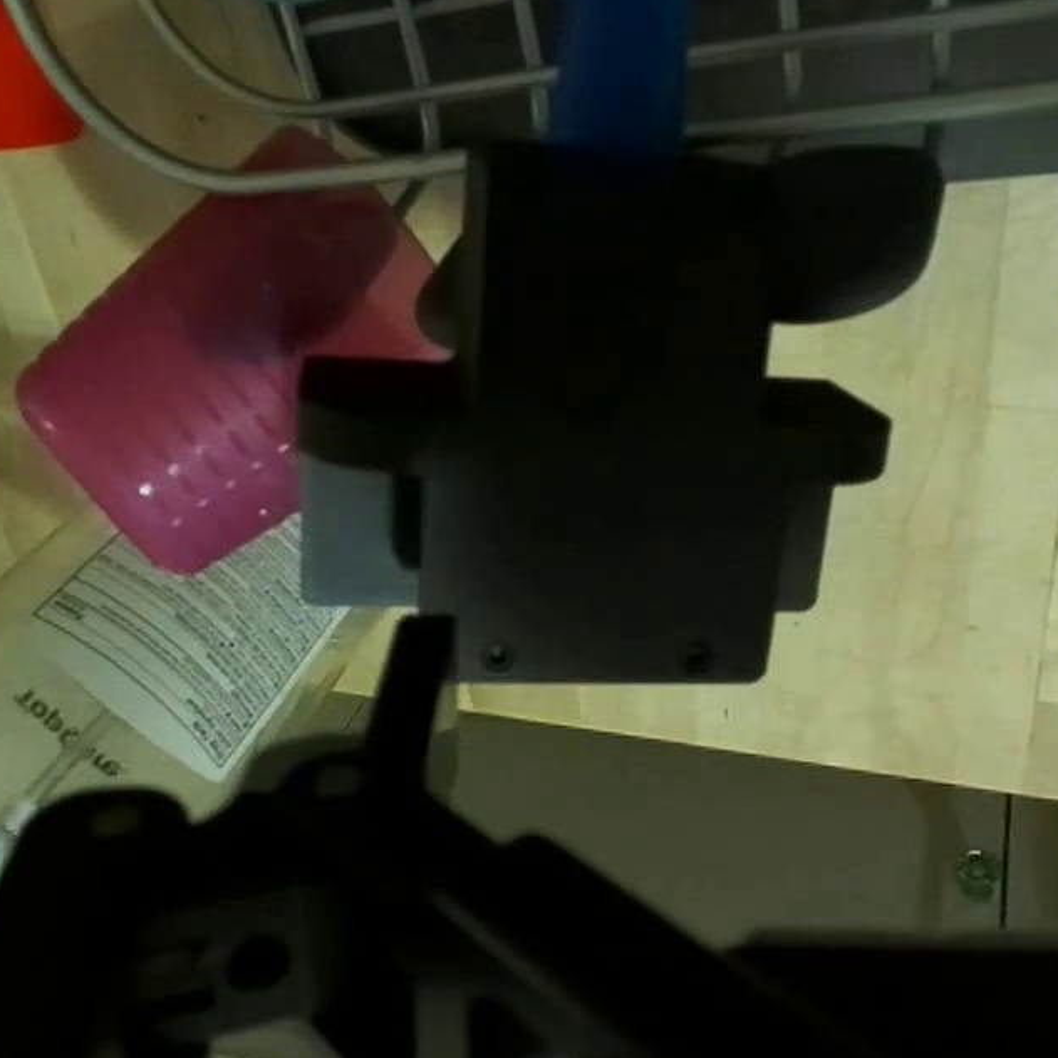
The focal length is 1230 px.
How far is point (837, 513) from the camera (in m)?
0.392
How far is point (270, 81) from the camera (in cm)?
36.8
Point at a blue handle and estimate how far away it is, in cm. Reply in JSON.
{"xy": [624, 52], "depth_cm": 18.9}
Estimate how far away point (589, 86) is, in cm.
19.1
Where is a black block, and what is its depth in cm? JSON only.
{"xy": [614, 426], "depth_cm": 19.1}
